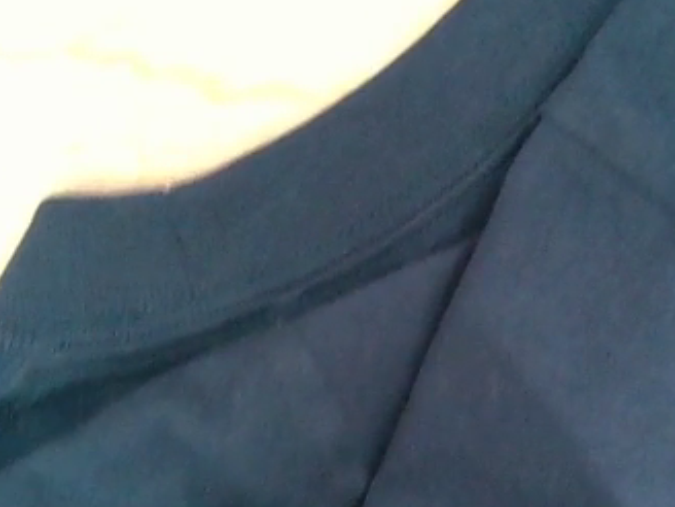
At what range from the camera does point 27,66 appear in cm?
13.9

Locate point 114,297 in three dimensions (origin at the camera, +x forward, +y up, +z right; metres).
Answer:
(0.136, -0.008, -0.036)

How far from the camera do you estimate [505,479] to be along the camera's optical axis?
13.6cm

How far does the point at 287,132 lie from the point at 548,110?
45 mm

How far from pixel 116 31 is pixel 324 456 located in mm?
78

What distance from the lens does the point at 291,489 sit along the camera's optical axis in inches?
5.24

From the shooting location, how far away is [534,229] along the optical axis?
0.14 meters

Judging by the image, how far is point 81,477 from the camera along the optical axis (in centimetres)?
12.7

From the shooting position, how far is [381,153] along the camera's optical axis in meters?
0.14

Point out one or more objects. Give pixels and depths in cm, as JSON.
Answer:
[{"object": "collar", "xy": [289, 233], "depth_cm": 13.9}]

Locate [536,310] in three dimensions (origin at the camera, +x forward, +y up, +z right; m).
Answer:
(0.139, -0.010, 0.035)

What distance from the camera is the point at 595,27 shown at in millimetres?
143

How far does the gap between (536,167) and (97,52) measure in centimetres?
7.5

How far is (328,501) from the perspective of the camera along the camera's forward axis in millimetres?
135

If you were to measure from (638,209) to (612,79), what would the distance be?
2.3 centimetres
